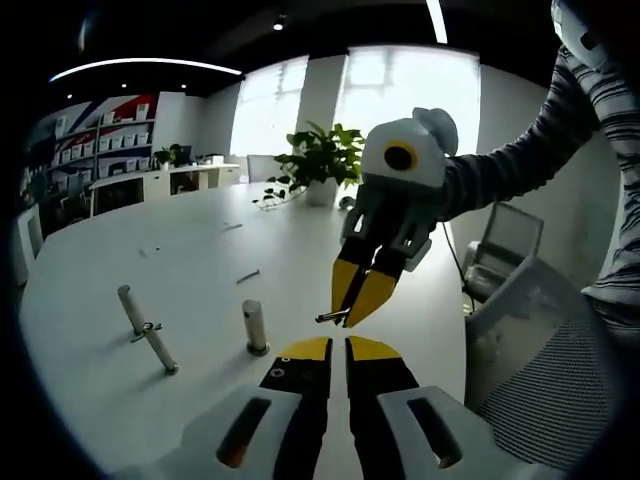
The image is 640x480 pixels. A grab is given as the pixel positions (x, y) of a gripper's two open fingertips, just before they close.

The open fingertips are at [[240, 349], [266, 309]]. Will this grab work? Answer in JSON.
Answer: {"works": true}

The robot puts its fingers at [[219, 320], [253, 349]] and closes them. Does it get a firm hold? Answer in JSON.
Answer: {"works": false, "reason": "slips"}

